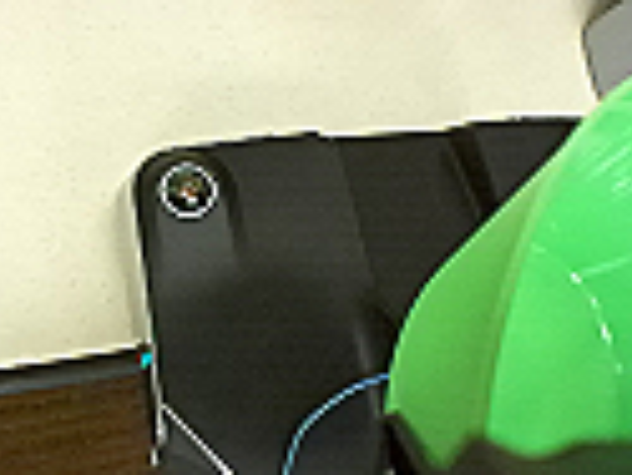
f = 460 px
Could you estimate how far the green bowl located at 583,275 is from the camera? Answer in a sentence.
It's 17.4 centimeters away.
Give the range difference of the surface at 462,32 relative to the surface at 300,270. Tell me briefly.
Approximately 45.5 centimeters.
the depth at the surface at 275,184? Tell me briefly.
Approximately 49.3 centimeters.
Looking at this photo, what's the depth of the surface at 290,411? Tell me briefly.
Close to 42.1 centimeters.
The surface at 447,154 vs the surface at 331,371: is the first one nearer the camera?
no
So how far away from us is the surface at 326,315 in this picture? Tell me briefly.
Roughly 45.6 centimeters.
